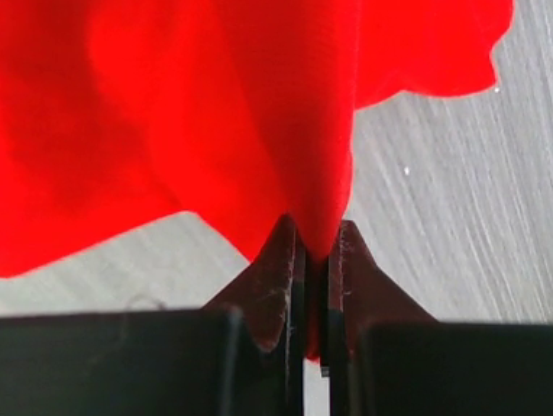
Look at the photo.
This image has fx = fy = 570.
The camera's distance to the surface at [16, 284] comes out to 21.8 centimetres.
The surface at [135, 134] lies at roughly 21.3 centimetres from the camera.
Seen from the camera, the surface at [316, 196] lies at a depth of 13.4 centimetres.
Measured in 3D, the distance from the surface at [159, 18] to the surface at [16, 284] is 11.0 centimetres.
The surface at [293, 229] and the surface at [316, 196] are 1.0 centimetres apart.
